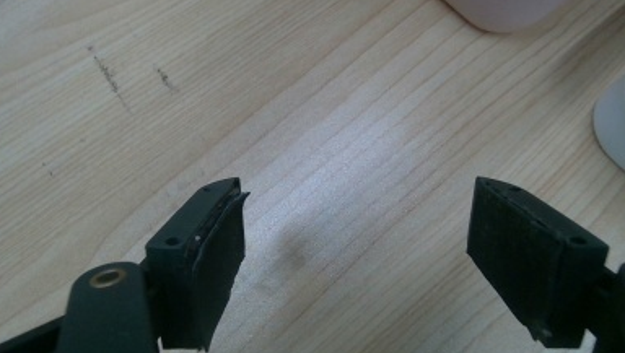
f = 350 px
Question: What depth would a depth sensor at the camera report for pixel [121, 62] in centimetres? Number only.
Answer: 16.5

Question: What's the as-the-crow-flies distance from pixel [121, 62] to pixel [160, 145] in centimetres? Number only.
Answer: 4.7

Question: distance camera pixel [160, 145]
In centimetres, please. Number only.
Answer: 15.3

